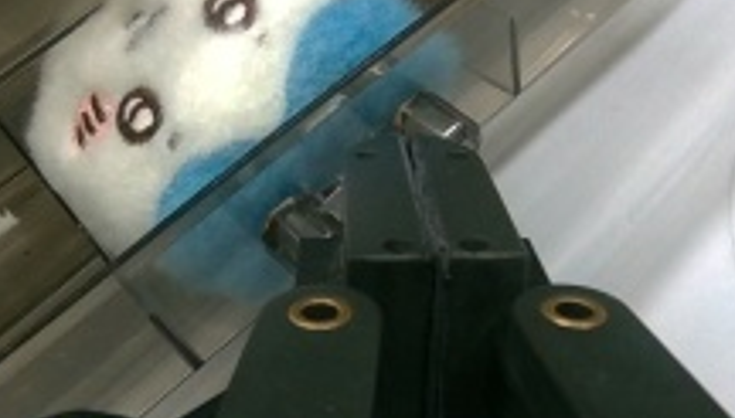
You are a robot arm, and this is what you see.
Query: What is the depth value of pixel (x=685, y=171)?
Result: 15.3cm
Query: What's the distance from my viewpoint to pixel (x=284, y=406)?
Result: 6.3cm
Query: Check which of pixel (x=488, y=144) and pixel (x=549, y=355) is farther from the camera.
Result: pixel (x=488, y=144)
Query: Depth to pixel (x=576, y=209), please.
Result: 15.4cm
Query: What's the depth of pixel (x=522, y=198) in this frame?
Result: 15.9cm
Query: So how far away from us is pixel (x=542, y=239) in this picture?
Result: 15.1cm
